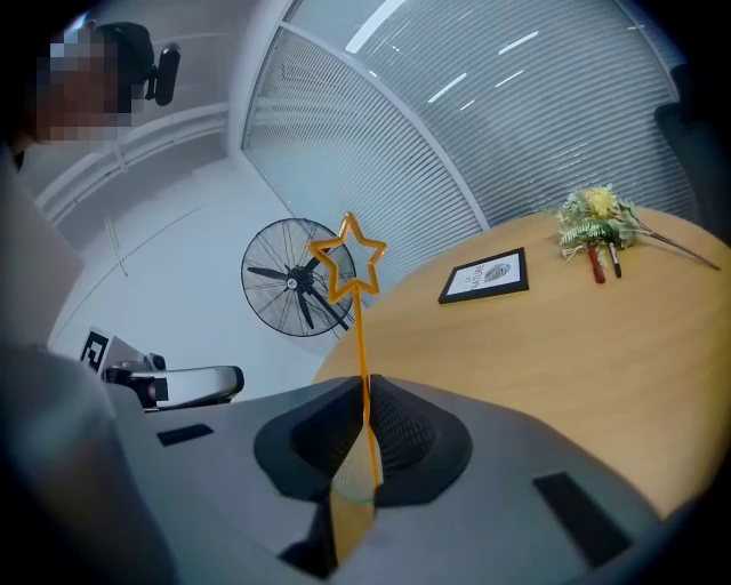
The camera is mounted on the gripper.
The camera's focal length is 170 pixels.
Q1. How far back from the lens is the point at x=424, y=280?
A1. 23.4 in

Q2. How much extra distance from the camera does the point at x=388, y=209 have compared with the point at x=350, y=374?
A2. 17.1 in

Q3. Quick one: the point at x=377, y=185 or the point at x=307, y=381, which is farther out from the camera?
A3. The point at x=307, y=381

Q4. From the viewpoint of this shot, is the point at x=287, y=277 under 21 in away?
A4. No

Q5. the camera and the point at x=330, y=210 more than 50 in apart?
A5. No

